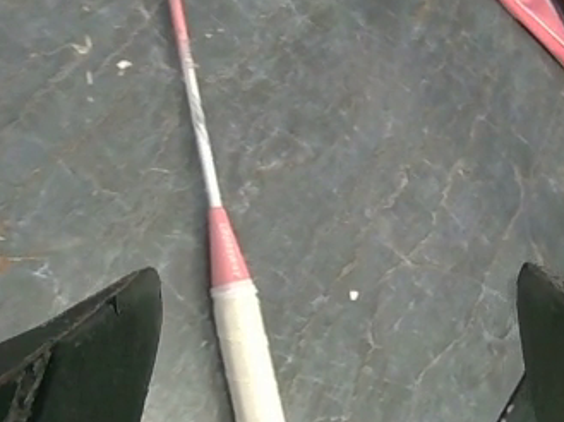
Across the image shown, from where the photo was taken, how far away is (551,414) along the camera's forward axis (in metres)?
0.12

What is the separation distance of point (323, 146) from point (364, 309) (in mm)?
114

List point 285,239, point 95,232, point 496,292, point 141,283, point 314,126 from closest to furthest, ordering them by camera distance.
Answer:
1. point 141,283
2. point 95,232
3. point 285,239
4. point 314,126
5. point 496,292

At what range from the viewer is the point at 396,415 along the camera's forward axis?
1.446 ft

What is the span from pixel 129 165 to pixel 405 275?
208 mm

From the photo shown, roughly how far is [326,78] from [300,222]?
11.4 cm

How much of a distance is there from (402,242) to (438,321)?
0.06m

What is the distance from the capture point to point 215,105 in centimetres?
42.7

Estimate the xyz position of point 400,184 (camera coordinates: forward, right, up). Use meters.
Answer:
(0.495, 0.088, 0.020)

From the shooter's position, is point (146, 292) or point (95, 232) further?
point (95, 232)

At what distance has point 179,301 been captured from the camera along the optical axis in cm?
38.1

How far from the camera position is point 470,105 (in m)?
0.56

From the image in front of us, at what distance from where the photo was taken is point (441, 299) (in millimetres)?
489

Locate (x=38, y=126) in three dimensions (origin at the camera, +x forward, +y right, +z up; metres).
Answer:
(0.364, -0.127, 0.045)

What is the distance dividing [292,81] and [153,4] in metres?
0.10

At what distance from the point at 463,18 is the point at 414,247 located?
23.6 centimetres

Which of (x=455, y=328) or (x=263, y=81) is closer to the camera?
(x=263, y=81)

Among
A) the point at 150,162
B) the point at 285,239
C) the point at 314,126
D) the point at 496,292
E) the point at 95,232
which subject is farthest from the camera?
the point at 496,292

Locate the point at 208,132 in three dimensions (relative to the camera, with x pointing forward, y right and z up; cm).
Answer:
(41.8, -4.4, 4.8)

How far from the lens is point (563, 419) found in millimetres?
115

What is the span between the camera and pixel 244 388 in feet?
1.21

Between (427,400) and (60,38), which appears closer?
(60,38)

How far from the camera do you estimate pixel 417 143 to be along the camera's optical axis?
1.696ft
